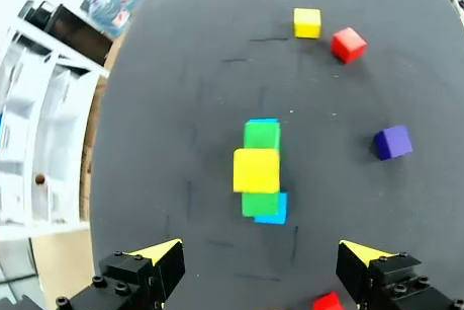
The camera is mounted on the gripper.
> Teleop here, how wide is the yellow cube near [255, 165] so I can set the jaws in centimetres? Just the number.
3.2
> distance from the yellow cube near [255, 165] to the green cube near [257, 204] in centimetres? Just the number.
4.1
